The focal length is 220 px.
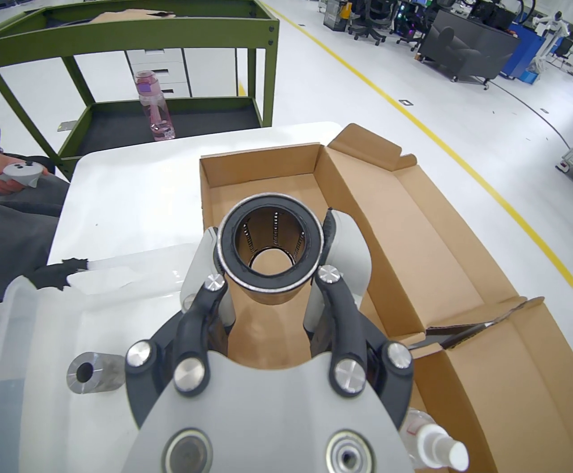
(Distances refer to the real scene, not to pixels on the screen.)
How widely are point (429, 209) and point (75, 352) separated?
0.610m

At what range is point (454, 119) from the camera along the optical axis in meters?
1.931

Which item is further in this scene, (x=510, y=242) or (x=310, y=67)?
(x=310, y=67)

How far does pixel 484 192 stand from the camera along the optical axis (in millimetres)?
1365

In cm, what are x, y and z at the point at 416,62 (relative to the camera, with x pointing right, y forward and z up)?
(193.4, 283.3, 233.9)

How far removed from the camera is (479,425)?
0.170m

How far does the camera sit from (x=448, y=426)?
20.0cm

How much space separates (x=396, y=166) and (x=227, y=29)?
0.480 m

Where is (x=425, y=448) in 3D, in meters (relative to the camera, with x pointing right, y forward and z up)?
(0.096, 0.124, -0.145)

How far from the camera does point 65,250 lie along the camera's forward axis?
0.319 meters

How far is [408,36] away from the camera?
3.345 metres

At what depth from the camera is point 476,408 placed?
17.8 centimetres

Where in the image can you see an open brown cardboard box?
(262,170)

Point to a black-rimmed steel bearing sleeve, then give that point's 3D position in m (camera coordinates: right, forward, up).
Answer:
[271,283], at (-0.004, 0.097, -0.025)

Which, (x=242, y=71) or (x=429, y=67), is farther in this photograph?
(x=429, y=67)

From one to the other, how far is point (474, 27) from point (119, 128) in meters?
3.790

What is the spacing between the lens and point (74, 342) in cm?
25.0

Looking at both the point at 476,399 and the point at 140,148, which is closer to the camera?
the point at 476,399

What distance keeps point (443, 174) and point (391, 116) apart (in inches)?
29.41
